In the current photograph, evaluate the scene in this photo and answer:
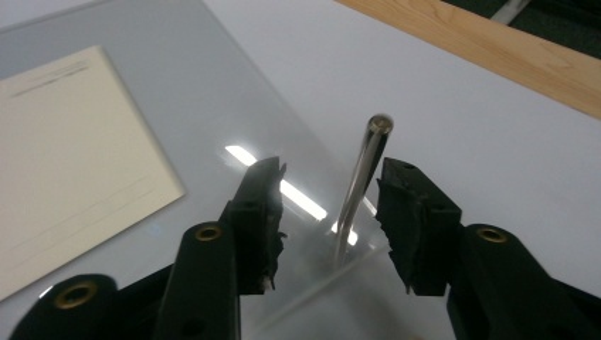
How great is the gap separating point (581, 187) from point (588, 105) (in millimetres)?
90

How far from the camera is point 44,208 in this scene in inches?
5.44

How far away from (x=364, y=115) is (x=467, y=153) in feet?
0.178

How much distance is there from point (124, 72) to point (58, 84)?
3.7cm

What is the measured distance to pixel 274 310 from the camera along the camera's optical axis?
0.115 meters

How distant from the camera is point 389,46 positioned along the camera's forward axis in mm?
197

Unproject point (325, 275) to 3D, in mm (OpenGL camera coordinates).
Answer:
(10, -42, -122)

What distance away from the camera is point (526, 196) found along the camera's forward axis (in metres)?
0.139

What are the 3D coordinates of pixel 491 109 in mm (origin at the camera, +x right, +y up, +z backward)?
(104, 33, -167)

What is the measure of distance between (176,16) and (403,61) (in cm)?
16.0

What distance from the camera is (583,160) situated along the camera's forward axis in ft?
0.489

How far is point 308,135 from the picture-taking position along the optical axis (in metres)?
0.159

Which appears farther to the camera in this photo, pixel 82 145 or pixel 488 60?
pixel 488 60

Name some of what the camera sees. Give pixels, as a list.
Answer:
- clear post [362,176]

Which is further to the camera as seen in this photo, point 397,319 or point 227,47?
point 227,47

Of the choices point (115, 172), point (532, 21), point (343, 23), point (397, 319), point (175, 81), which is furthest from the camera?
point (532, 21)

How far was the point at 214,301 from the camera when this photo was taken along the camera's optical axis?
4.9 cm

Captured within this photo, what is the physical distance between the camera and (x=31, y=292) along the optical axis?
11.9cm
